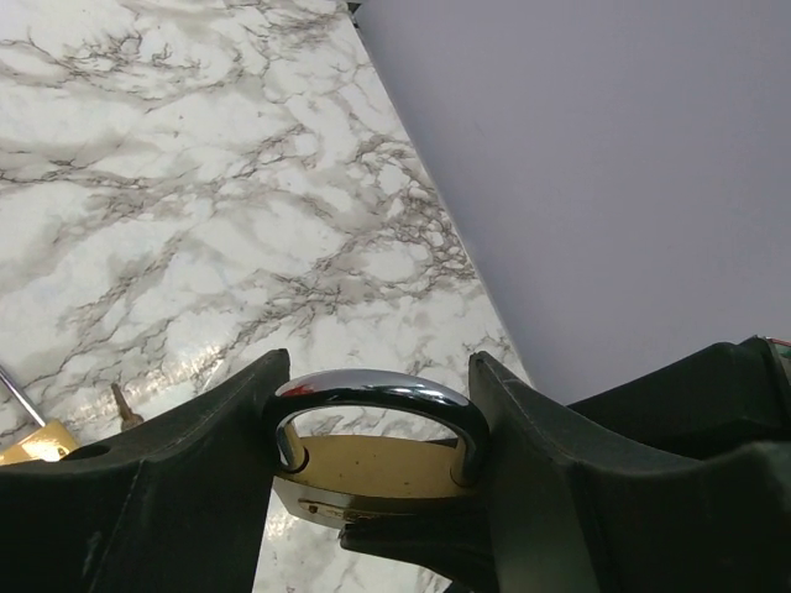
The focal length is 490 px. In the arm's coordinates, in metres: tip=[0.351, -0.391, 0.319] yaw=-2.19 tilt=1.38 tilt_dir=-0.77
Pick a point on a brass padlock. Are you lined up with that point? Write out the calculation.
Brass padlock: at (336, 481)
Going straight down, the gripper lands at: (143, 464)
Offset right in the picture: about -0.003 m
Offset up in the picture: about -0.034 m
Picture right, in the arm's axes = (cos(yaw), sin(yaw)) = (cos(-2.19), sin(-2.19)) = (-0.580, -0.814)
Picture up, in the arm's axes = (-sin(yaw), cos(yaw)) = (0.814, -0.580)
Move = offset right * picture right + offset up * picture up = -0.003 * (-0.580, -0.814) + (-0.034) * (0.814, -0.580) = (-0.026, 0.022) m
New position = tip + move = (0.351, -0.391) + (-0.026, 0.022) = (0.325, -0.369) m
Length of the move = sqrt((-0.026)^2 + 0.022^2) = 0.034 m
Lined up (within 0.02 m)? 0.034 >= 0.02, so no
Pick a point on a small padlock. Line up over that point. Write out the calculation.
Small padlock: at (51, 444)
Going straight down, the gripper lands at: (143, 464)
Offset right in the picture: about -0.061 m
Offset up in the picture: about 0.005 m
Picture right, in the arm's axes = (cos(yaw), sin(yaw)) = (cos(-2.19), sin(-2.19)) = (-0.580, -0.814)
Picture up, in the arm's axes = (-sin(yaw), cos(yaw)) = (0.814, -0.580)
Move = offset right * picture right + offset up * picture up = -0.061 * (-0.580, -0.814) + 0.005 * (0.814, -0.580) = (0.039, 0.047) m
New position = tip + move = (0.351, -0.391) + (0.039, 0.047) = (0.390, -0.344) m
Length of the move = sqrt(0.039^2 + 0.047^2) = 0.061 m
Lined up before moving (within 0.02 m)? 0.061 >= 0.02, so no
